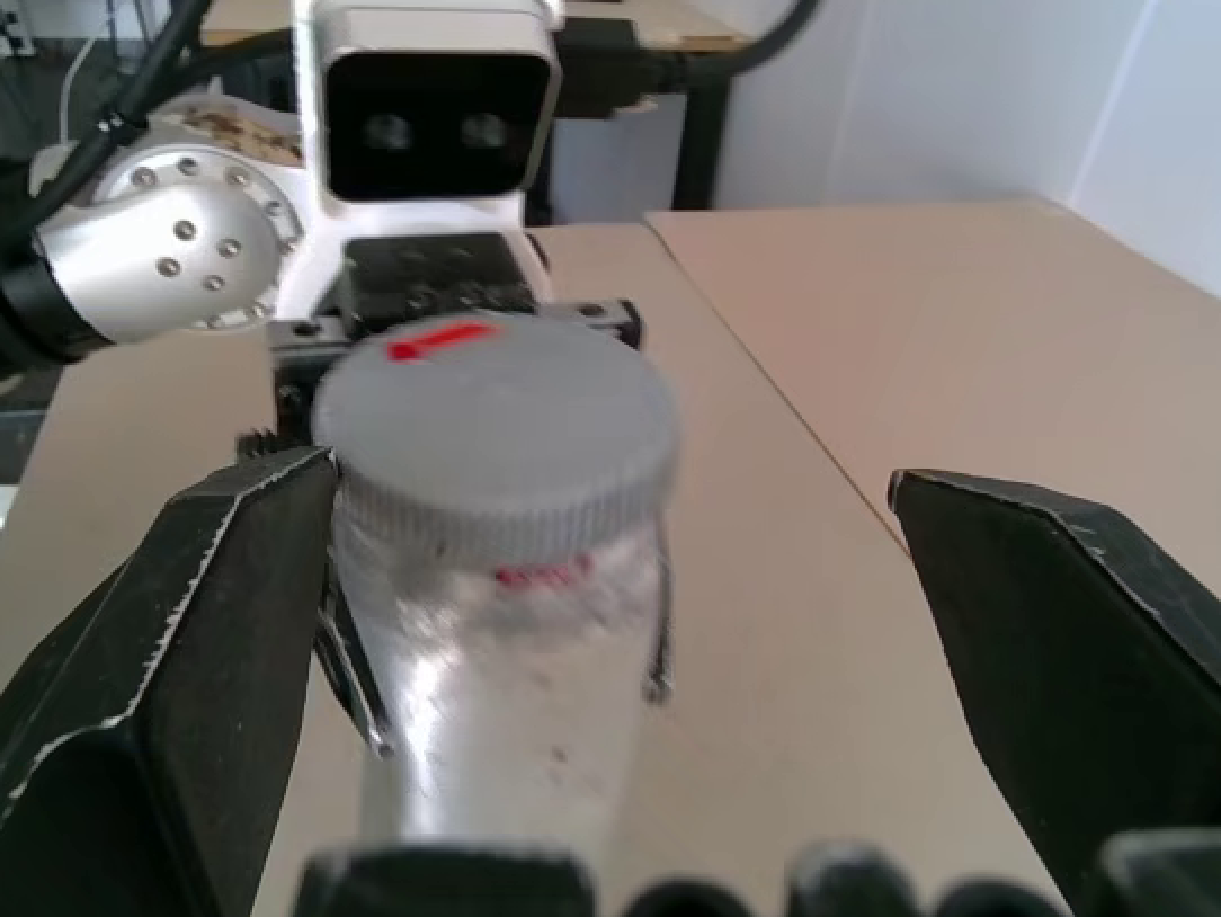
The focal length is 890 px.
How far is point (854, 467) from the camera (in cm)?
45.4
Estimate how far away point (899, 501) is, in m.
0.102
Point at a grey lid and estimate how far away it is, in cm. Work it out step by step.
Pixel: (510, 444)
Edge pixels: (316, 439), (676, 439)
Apparent size = 676 - 316 = 360 px
True size ≈ 4.6 cm
Distance from the camera = focal length · true size / apparent size = 890 · 4.6 / 360 = 11.4 cm
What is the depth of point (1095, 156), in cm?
79.2
